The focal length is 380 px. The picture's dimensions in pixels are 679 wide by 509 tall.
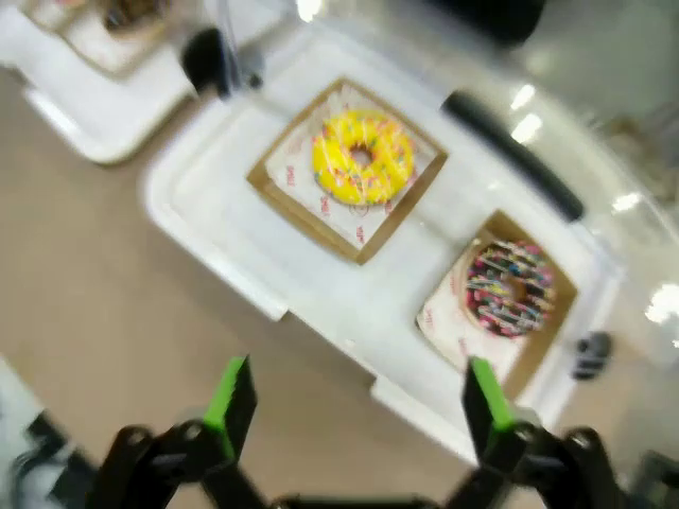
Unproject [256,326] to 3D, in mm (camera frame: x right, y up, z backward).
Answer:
(-75, -57, -336)

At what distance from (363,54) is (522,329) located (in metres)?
0.33

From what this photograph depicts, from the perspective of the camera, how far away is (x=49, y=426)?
405 millimetres

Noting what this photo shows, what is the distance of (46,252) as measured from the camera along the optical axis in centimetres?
32.0

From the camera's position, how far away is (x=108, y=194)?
0.34m

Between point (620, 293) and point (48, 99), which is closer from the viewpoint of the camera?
point (48, 99)

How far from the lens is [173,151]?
0.32 m

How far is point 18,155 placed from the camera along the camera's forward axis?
32.8 centimetres

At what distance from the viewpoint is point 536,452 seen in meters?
0.08

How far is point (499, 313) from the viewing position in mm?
317

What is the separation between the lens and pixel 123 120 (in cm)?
33.8

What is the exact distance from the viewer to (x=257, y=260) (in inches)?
13.30

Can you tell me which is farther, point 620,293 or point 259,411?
point 620,293

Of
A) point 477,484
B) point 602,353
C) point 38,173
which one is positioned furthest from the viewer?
point 38,173

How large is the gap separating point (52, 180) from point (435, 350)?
438 millimetres

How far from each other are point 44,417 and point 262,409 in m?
0.38

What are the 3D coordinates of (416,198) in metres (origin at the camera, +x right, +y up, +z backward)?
(0.069, 0.057, -0.338)

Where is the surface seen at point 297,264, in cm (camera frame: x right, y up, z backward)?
(-3.8, -0.2, -34.2)

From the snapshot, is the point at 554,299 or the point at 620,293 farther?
the point at 620,293

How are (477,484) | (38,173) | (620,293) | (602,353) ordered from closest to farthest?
(477,484), (602,353), (38,173), (620,293)

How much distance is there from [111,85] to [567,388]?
0.59 metres

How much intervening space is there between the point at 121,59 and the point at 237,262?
28.3 cm

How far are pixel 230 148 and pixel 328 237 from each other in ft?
0.42
